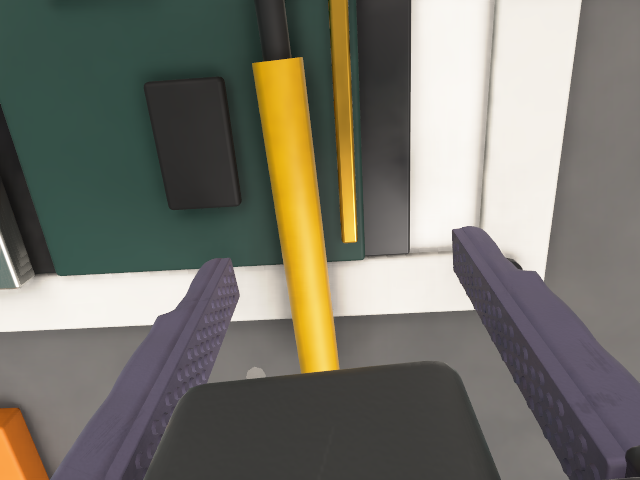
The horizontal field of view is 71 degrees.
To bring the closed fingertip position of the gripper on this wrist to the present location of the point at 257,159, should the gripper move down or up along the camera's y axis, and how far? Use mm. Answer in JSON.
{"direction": "up", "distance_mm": 41}

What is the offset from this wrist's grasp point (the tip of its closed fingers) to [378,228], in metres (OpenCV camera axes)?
(0.017, -0.014, 0.027)

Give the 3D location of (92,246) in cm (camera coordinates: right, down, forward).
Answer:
(-10.0, 0.3, 19.7)

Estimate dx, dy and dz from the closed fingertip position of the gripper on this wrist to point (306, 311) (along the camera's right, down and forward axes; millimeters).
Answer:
(-14, 21, 19)

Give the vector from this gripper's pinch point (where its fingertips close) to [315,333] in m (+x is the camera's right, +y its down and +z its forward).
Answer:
(-0.010, 0.031, 0.023)

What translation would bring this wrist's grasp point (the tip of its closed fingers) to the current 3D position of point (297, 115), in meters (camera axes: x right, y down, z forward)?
(-0.016, -0.053, -0.010)

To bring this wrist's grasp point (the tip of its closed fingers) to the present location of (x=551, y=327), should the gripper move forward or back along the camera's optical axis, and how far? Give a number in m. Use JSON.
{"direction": "back", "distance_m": 0.068}

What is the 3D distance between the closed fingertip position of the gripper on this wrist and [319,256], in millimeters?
15

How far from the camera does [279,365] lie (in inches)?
9.66

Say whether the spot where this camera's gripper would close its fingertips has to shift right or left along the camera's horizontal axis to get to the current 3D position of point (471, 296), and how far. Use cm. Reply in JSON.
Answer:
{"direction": "right", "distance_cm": 4.0}

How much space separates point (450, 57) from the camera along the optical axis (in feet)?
0.563

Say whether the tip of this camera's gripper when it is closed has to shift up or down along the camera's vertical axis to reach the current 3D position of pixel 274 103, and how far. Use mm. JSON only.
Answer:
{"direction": "up", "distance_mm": 56}

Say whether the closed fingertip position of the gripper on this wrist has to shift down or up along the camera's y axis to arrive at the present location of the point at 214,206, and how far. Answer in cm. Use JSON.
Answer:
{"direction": "up", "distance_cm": 2.2}

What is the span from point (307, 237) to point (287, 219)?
0.034 feet

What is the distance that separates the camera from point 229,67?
0.550 feet

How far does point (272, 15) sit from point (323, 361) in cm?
13.7

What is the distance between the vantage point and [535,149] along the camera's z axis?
0.588 ft

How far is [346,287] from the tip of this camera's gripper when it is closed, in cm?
3.9

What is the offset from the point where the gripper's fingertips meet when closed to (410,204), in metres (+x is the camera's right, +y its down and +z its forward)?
(0.031, -0.024, 0.026)
